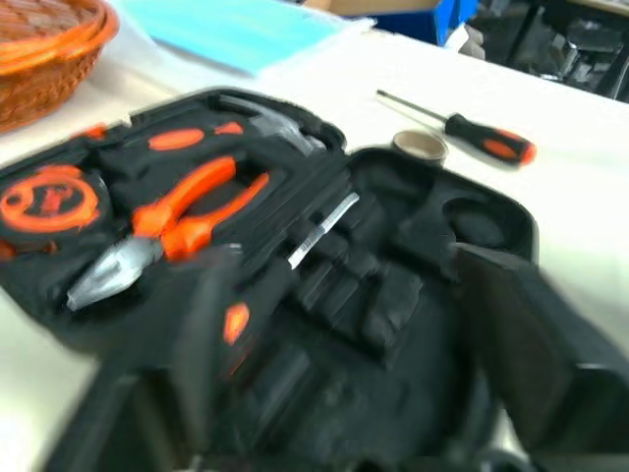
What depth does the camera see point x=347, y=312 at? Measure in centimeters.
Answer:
19.1 centimeters, roughly.
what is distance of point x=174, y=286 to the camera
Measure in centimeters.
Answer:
7.6 centimeters.
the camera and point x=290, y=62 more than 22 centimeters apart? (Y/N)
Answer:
Y.
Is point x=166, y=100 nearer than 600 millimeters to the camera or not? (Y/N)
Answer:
Y.
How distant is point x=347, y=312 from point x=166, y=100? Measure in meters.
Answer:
Looks like 0.281 meters.
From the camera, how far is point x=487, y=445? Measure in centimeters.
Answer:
15.1 centimeters from the camera.
